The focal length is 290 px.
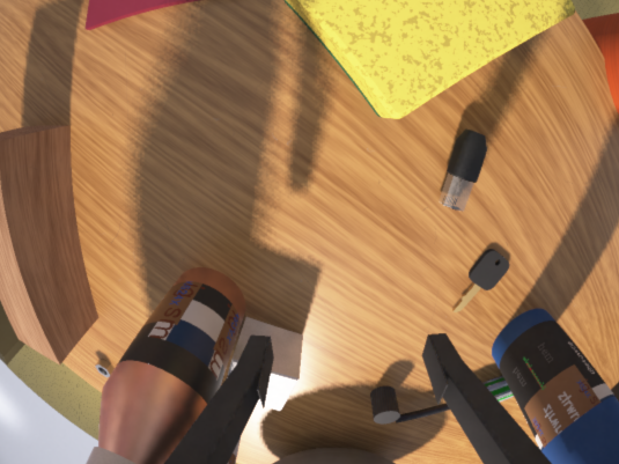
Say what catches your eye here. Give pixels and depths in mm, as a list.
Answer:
- plug (463,169): 113 mm
- bottle (164,382): 85 mm
- key (484,275): 144 mm
- sponge (420,17): 75 mm
- cap (384,405): 172 mm
- cube (282,361): 144 mm

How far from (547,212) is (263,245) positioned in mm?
166

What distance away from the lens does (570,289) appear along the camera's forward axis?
150 mm

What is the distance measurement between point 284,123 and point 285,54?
0.031 metres

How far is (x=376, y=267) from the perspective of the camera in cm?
14.9

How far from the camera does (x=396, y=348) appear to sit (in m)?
0.172

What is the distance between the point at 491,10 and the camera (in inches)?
2.75

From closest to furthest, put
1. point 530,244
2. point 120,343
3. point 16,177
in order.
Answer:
point 16,177
point 530,244
point 120,343

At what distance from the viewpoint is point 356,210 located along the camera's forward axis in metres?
0.137

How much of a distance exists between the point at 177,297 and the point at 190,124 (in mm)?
83

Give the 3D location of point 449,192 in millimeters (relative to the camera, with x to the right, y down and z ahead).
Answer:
(64, -18, 121)

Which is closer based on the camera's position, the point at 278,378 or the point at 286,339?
the point at 278,378

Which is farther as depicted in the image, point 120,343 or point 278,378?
point 120,343

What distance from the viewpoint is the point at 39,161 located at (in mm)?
106

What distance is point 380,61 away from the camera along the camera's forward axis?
83mm

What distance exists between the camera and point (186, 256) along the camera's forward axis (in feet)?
0.499

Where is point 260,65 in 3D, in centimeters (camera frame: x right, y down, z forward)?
(-2.2, -7.3, 11.2)

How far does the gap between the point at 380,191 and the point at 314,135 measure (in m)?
0.040
